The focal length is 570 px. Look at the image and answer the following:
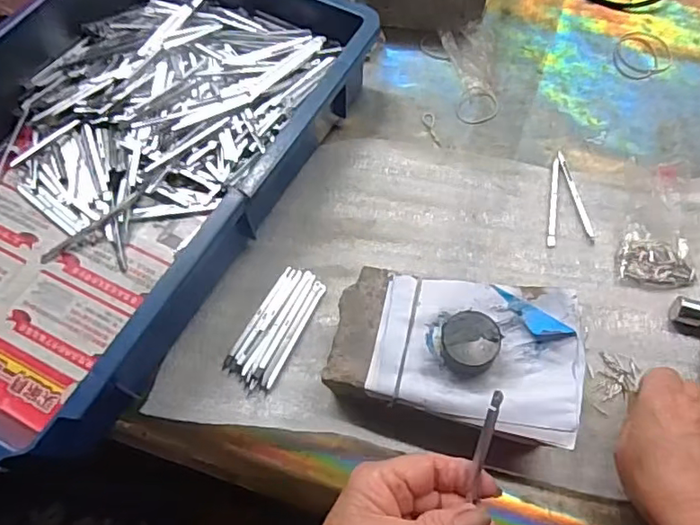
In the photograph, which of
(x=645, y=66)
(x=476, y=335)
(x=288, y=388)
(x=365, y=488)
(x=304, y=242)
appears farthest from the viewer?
(x=645, y=66)

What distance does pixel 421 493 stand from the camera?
30.7 centimetres

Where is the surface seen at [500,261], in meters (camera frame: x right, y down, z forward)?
(0.123, -0.001, 0.449)

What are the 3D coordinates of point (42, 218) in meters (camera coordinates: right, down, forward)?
(-0.252, -0.037, 0.492)

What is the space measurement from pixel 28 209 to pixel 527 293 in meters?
0.41

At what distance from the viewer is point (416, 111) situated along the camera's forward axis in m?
0.53

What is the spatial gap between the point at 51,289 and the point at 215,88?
0.21 m

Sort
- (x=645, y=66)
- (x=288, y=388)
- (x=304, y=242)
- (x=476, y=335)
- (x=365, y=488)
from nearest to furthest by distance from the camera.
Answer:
1. (x=365, y=488)
2. (x=476, y=335)
3. (x=288, y=388)
4. (x=304, y=242)
5. (x=645, y=66)

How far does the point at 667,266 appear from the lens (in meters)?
0.43

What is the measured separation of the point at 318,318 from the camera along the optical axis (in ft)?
1.45

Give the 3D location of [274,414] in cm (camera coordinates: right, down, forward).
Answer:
(-5.2, 10.8, 40.7)

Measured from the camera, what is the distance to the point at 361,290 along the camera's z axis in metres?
0.41

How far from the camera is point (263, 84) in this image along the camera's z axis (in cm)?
50.0

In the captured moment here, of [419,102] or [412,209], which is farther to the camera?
[419,102]

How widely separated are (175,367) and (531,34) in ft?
1.49

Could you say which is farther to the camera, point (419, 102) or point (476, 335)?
point (419, 102)

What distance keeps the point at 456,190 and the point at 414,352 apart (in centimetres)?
16.3

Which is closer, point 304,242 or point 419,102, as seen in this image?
point 304,242

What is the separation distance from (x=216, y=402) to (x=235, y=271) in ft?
0.34

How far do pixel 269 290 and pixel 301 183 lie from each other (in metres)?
0.10

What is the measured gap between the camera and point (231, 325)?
1.460 feet

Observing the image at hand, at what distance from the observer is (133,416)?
1.335ft

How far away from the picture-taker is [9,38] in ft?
1.65
